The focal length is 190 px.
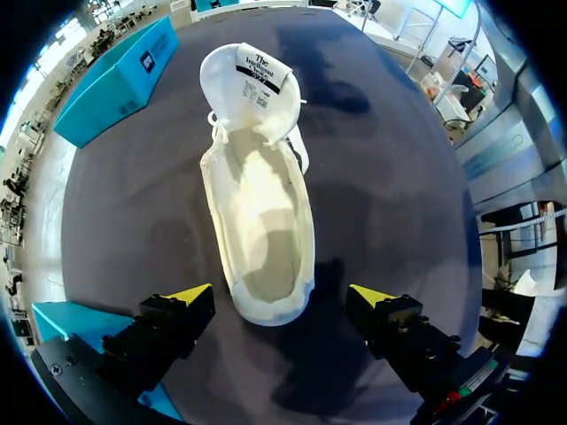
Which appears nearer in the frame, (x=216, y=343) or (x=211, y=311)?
(x=211, y=311)

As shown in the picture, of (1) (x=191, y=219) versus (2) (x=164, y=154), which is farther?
(2) (x=164, y=154)

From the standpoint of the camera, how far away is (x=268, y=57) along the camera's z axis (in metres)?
0.08

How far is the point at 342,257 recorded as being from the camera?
215mm

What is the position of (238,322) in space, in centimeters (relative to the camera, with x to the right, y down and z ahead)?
(-5.3, 12.9, 19.8)

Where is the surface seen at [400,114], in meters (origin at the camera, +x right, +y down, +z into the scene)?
(0.226, -0.196, 0.268)

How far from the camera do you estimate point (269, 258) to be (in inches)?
8.25

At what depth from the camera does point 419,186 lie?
237 mm

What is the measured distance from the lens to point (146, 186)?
0.23m

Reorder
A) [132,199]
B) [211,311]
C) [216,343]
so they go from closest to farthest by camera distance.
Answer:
[211,311] → [216,343] → [132,199]

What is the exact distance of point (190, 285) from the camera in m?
0.21

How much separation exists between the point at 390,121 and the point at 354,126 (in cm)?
8.2

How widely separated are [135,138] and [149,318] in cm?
36.0

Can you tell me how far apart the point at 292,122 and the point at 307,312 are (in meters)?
0.20

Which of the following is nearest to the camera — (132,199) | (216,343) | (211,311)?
(211,311)

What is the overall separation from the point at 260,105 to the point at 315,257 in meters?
0.17

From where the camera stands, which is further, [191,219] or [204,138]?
[204,138]

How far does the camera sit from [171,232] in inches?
8.69

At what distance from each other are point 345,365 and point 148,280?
0.30 meters

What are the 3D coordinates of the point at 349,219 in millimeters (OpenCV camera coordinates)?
(85, 3, 225)

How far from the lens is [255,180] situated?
0.727ft

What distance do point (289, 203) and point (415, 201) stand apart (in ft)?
0.63

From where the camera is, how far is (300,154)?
0.24 m
